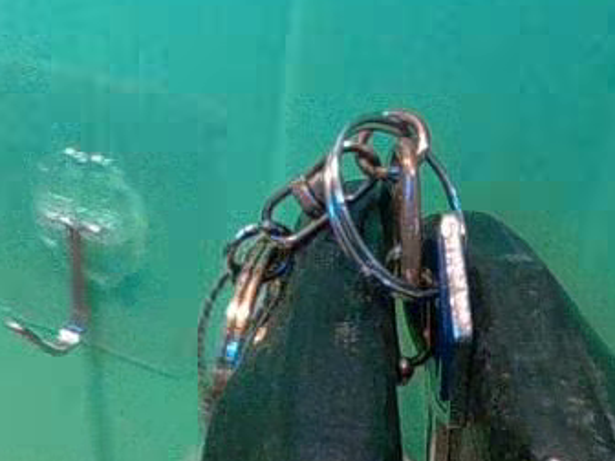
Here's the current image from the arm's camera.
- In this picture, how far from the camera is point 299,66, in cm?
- 11.2 cm.
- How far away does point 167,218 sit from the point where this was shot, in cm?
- 13.4 cm.
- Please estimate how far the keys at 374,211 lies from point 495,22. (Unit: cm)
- 3.0 cm.
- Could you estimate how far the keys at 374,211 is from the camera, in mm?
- 97 mm.
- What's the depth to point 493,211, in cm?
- 10.3 cm.
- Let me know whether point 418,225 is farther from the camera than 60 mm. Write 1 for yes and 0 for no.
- 1
